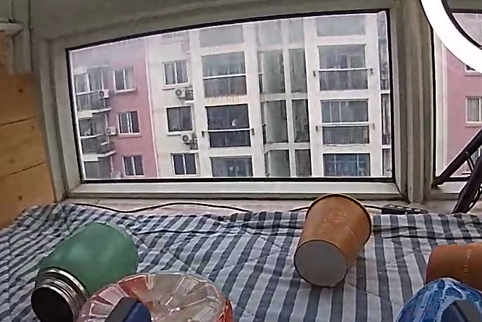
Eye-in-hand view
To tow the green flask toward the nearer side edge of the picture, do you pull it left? yes
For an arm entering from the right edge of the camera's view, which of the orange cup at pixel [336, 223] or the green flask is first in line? the orange cup
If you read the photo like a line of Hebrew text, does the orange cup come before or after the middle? before
